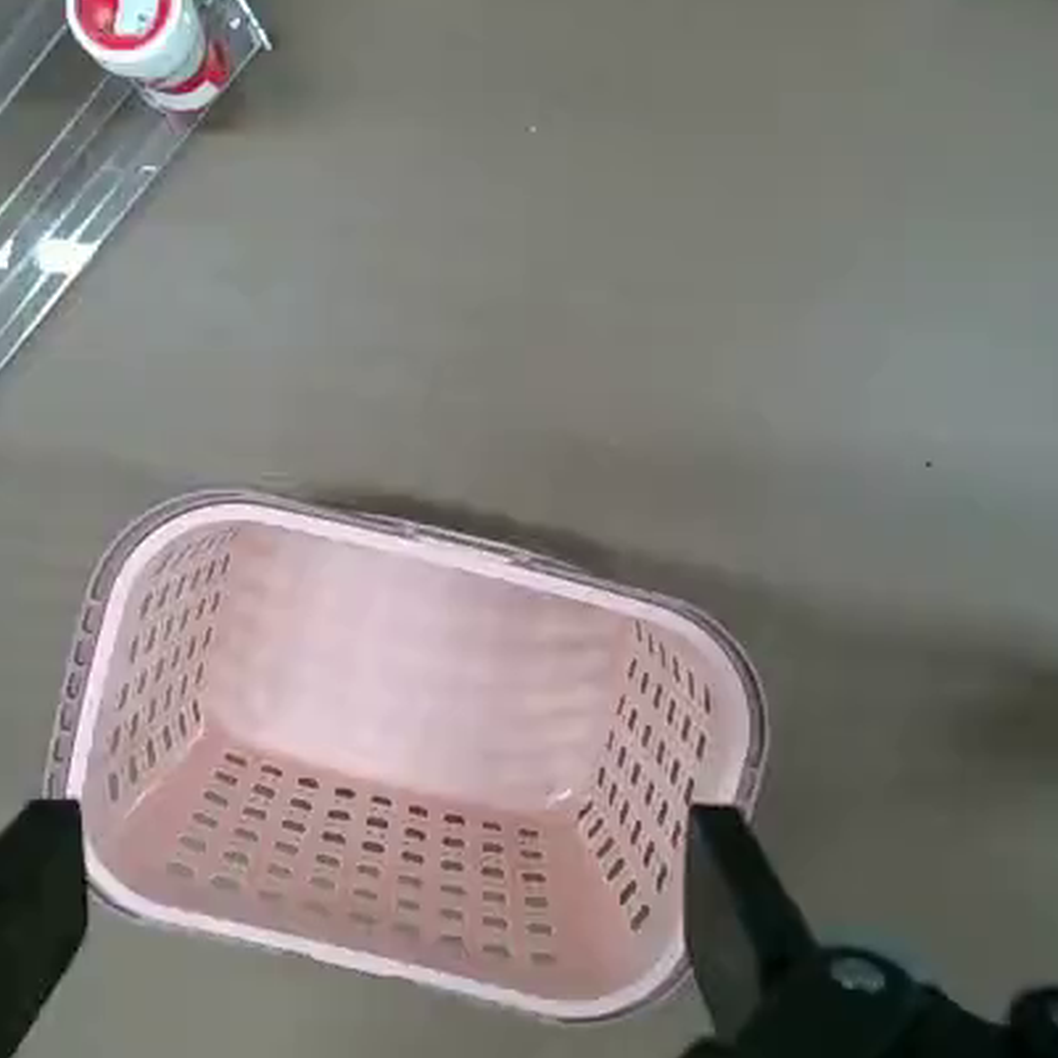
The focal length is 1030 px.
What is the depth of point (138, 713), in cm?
49.5
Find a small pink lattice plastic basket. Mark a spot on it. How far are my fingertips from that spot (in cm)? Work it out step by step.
Where the fingertips would meet: at (391, 819), depth ≈ 15.6 cm
Small pink lattice plastic basket: at (362, 742), depth ≈ 61.0 cm
Forward = object depth − fingertip depth = 61.0 − 15.6 = 45.4 cm
Right of the fingertips ≈ -4.1 cm
Down from the fingertips ≈ 10.2 cm
Total distance = √(forward² + right² + down²) = √(45.4² + (-4.1)² + 10.2²) = 46.7 cm
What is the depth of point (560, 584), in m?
0.447
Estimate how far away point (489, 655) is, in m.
0.604
